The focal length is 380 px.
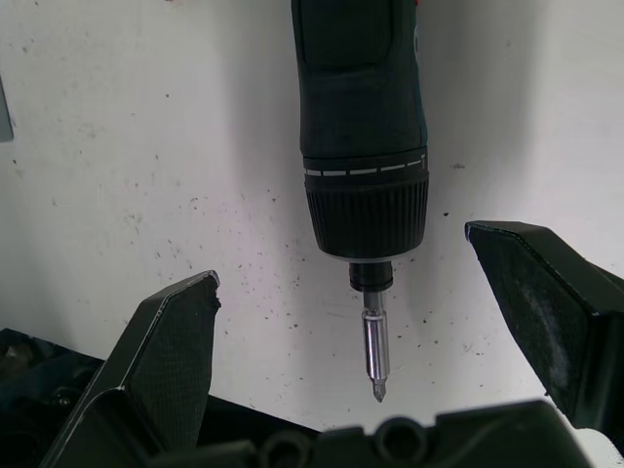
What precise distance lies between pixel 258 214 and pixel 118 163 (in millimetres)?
77

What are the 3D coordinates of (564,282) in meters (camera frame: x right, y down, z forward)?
(0.044, 0.009, 0.067)

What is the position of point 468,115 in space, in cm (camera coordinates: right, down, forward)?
(4.9, -3.7, 12.3)

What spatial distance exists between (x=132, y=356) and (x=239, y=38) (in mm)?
122

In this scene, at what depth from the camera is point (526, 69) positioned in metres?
0.114

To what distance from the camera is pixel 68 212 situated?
20.3cm

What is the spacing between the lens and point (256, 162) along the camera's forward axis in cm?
15.6

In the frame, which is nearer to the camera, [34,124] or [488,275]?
[488,275]

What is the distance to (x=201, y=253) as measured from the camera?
180 mm

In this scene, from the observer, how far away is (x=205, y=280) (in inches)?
3.96

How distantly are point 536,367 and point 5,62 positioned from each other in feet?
0.839

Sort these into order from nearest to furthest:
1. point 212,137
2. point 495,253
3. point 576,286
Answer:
point 576,286 < point 495,253 < point 212,137

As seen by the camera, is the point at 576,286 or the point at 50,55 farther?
the point at 50,55

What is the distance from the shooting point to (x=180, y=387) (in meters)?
0.076

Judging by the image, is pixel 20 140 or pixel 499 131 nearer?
pixel 499 131

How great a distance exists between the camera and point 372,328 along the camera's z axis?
11.0cm

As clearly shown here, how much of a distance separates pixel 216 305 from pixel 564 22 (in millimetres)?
126

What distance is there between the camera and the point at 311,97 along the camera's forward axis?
10.7 cm

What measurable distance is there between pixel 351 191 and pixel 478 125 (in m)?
0.050

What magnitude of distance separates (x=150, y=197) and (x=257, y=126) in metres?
0.067

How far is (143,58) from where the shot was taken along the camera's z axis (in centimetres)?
16.1

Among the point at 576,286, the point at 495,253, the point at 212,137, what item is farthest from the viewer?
the point at 212,137

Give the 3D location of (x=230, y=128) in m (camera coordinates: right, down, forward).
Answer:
(-0.034, -0.042, 0.156)
